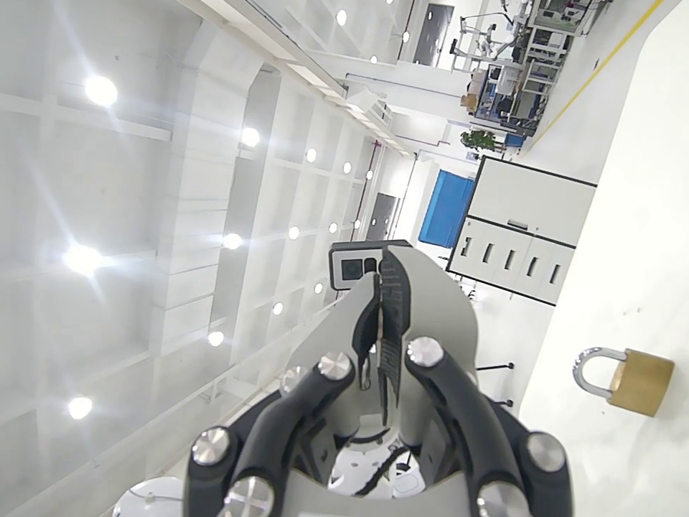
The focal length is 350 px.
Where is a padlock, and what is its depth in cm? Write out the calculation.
Position in the image: (642, 376)
Edges: (613, 404), (629, 349)
Apparent size = sqrt((629 - 613)^2 + (404 - 349)^2) = 57 px
Physical size ≈ 4.2 cm
Depth = focal length * physical size / apparent size = 350 * 4.2 / 57 = 25.8 cm
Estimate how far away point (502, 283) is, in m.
1.950
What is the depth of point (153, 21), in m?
2.714
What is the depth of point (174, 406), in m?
4.125
